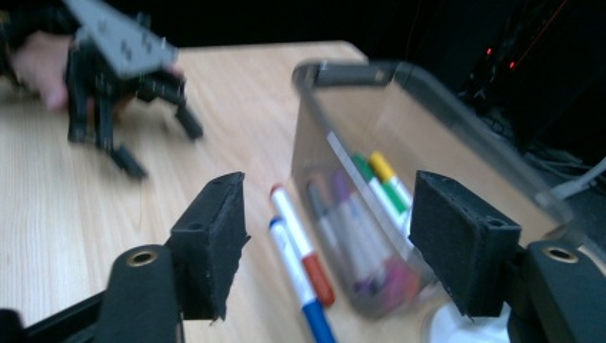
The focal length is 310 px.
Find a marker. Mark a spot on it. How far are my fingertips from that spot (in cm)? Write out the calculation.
Where the fingertips would meet: at (327, 190), depth ≈ 11.2 cm
Marker: at (302, 245), depth ≈ 29.5 cm
Ahead = object depth − fingertip depth = 29.5 − 11.2 = 18.3 cm
Right of the fingertips ≈ -0.9 cm
Down from the fingertips ≈ 6.3 cm
Straight-line distance = √(ahead² + right² + down²) = √(18.3² + (-0.9)² + 6.3²) = 19.4 cm
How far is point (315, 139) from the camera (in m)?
0.28
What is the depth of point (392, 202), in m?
0.35
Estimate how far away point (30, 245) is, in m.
0.26
